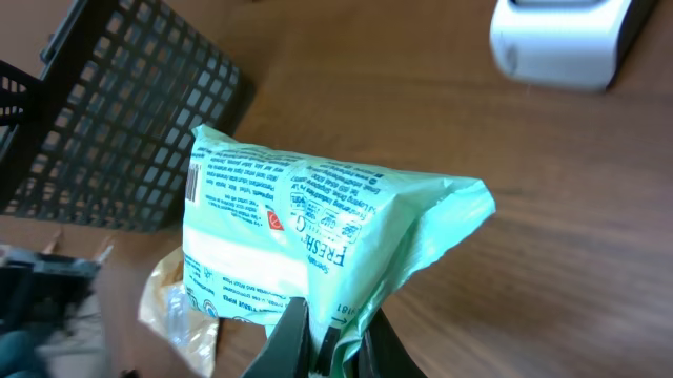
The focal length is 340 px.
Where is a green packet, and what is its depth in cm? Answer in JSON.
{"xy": [319, 229], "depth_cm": 8.3}
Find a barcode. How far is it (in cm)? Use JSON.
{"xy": [195, 167], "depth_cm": 11.5}
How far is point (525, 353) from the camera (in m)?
0.234
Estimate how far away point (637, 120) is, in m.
0.239
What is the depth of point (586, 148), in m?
0.253
